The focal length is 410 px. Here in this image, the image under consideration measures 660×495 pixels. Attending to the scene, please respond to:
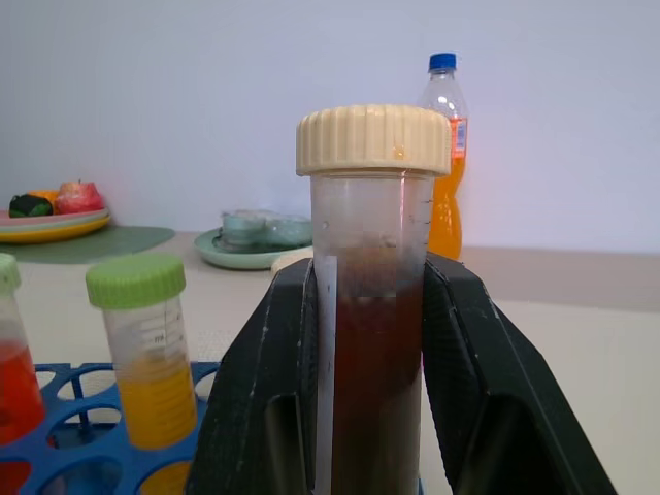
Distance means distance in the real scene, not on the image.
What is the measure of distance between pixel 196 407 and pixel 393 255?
14.1 cm

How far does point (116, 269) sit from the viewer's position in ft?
0.501

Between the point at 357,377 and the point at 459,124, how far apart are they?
1.442 ft

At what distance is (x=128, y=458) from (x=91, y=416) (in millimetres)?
53

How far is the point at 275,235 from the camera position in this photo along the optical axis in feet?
1.714

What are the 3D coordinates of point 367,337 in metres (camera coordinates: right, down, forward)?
(0.008, 0.019, 0.081)

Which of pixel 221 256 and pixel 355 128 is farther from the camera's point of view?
pixel 221 256

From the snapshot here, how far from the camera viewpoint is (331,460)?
87mm

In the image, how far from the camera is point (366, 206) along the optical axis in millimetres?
79

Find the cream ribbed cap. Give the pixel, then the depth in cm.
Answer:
(373,141), 7.5 cm

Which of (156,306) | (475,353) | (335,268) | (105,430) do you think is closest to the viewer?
(475,353)

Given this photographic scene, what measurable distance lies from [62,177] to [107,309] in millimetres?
793

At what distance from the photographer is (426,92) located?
1.561ft

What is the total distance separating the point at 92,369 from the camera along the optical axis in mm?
216

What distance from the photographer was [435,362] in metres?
0.079

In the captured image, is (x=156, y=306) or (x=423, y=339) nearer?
(x=423, y=339)

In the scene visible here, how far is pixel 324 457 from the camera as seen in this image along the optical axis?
8.8 cm

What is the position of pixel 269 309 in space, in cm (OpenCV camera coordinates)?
(-1.0, 1.2, 7.5)
